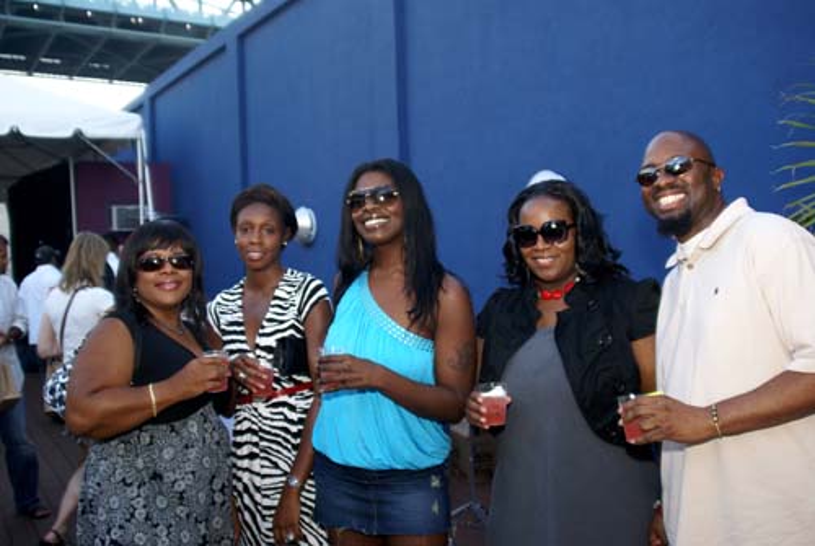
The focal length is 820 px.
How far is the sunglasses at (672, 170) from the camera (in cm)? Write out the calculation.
Edge pixels: (638, 184), (713, 161)
Real size ~ 18.2 cm
Apparent size = sqrt((713 - 638)**2 + (184 - 161)**2) = 78 px
Depth = focal length * real size / apparent size = 820 * 18.2 / 78 = 191.3 cm
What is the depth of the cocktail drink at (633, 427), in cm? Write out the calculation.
Edge pixels: (657, 390), (630, 443)
Real size ~ 12.1 cm
Apparent size = sqrt((657 - 630)**2 + (443 - 390)**2) = 59 px
Depth = focal length * real size / apparent size = 820 * 12.1 / 59 = 168.2 cm
